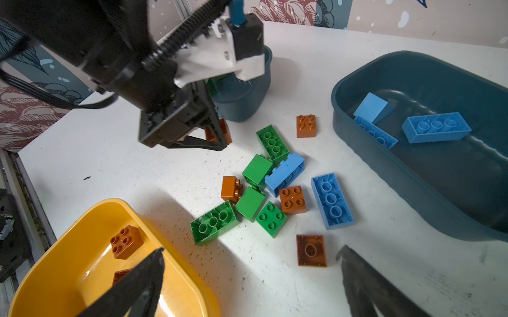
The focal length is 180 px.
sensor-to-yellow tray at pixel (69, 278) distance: 25.7 cm
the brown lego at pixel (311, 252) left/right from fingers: Right by 7.0 cm
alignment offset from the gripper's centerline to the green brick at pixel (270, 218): Right by 2.6 cm, then down by 9.2 cm
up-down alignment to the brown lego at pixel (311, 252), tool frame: Down by 10.4 cm
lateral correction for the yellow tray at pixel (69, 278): Left
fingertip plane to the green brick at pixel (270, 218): 11.7 cm
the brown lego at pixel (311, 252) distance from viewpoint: 21.1 cm
